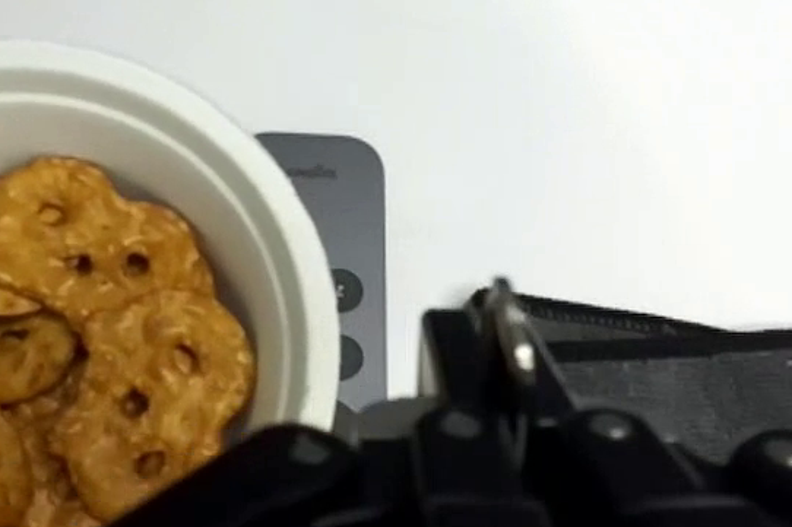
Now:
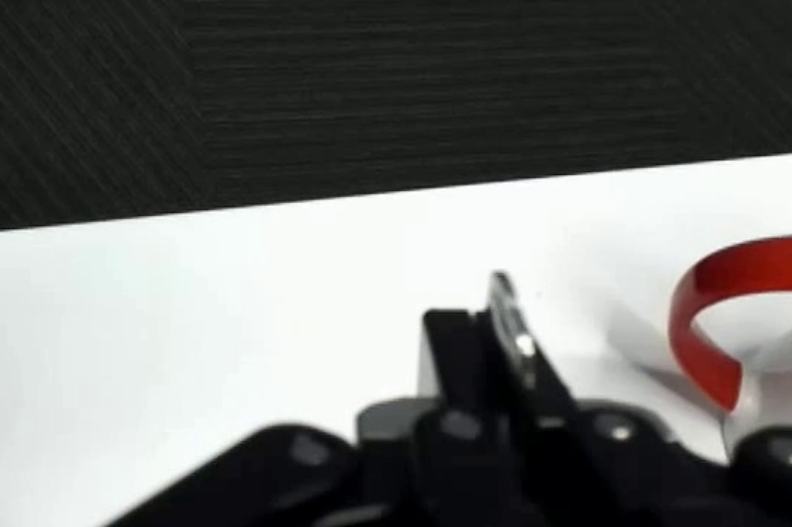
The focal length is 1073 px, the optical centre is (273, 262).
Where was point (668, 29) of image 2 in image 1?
out of view
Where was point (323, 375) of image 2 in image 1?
[719, 141]
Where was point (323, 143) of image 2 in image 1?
hidden
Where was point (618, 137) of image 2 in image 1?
out of view
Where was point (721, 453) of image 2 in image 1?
out of view
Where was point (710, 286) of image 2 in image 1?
out of view
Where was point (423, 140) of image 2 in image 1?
hidden
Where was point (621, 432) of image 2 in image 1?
on the gripper
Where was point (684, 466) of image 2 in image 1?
on the gripper
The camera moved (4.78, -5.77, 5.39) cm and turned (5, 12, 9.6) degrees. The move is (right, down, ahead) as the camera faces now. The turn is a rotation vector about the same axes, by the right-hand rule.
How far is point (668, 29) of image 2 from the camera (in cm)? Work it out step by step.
Match in image 1: out of view, so can't triangulate
Depth ~ 147.8 cm
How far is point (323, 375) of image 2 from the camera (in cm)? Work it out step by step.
Match in image 1: (719, 141)
Lens distortion: small
Corrected for the turn = (719, 141) rotated by (-5, -12, -9.6) degrees = (455, 190)
Parallax in y = 190 - 375 = -185 px
Pixels from centre = 190 - 262 = -72 px
Depth = (focal length * move down - pixels from centre * move ahead) / parallax = (1073 * (-5.77) - (-72) * 5.39) / (-185) = (-6191.21 - (-388.08)) / (-185) = -5803.13 / (-185) = 31.4 cm
